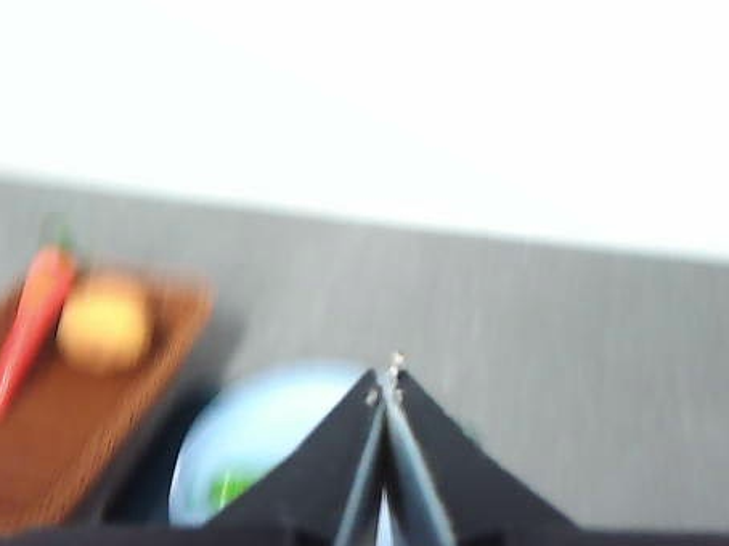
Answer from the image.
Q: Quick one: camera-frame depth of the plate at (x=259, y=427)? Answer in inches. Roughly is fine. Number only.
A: 24
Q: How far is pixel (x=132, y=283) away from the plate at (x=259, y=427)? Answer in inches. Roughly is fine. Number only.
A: 8
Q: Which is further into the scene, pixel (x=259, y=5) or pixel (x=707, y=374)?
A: pixel (x=259, y=5)
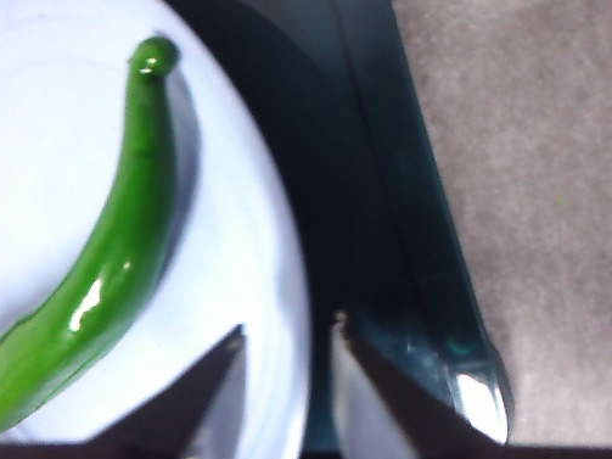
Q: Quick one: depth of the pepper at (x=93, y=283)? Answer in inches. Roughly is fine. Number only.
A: 6
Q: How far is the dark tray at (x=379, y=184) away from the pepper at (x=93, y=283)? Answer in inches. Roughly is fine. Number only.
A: 3
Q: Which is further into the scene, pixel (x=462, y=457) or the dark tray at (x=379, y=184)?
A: dark tray at (x=379, y=184)
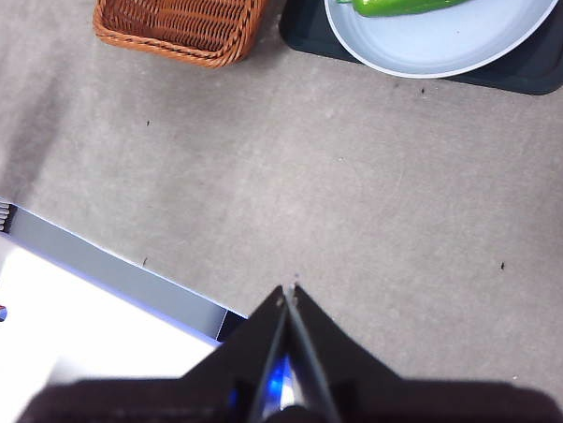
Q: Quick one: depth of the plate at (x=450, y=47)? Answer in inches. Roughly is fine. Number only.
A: 15
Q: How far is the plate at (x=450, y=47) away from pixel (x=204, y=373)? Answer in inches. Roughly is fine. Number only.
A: 15
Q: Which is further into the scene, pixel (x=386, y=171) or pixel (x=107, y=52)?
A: pixel (x=107, y=52)
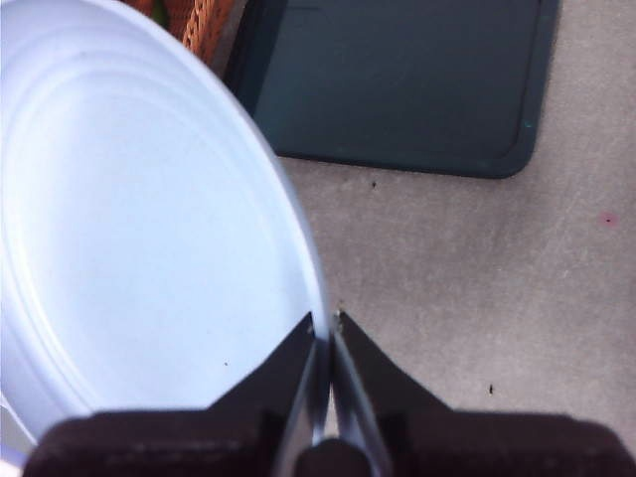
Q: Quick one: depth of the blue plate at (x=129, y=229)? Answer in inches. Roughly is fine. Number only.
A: 7
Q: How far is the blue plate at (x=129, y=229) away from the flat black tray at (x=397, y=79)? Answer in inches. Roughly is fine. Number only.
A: 10
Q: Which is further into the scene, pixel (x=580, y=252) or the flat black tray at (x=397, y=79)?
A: flat black tray at (x=397, y=79)
